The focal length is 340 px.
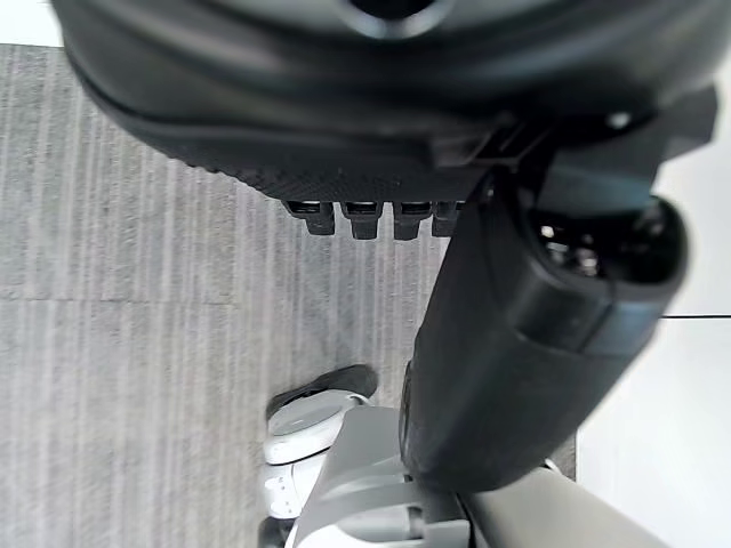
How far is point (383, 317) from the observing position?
620 millimetres

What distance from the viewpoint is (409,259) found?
63.0cm

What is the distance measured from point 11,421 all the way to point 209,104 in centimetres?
75.1

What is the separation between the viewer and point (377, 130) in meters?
0.048

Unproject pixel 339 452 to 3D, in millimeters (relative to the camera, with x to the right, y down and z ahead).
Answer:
(-15, 59, 124)

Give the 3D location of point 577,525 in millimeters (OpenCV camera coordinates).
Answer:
(43, 52, 75)

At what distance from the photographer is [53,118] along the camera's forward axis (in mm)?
539

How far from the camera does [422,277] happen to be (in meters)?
0.632

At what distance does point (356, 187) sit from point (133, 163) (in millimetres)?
663

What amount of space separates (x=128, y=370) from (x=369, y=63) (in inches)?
26.22

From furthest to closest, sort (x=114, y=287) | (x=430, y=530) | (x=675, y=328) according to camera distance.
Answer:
(x=114, y=287) > (x=675, y=328) > (x=430, y=530)

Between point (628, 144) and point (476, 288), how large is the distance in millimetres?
26

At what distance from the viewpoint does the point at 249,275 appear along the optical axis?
0.588 m

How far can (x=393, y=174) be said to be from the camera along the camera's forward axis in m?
0.063

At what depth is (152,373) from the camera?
55.2 cm

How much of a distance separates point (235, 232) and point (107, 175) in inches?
8.60

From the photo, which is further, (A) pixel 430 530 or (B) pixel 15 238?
(B) pixel 15 238

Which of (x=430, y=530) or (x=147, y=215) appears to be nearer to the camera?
(x=430, y=530)

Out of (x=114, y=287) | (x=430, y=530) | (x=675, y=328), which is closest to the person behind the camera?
(x=430, y=530)

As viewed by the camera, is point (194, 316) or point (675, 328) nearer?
point (675, 328)

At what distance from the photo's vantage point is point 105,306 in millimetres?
545

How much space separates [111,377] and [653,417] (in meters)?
0.838

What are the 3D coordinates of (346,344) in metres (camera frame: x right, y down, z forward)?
(-0.063, 0.095, 0.609)
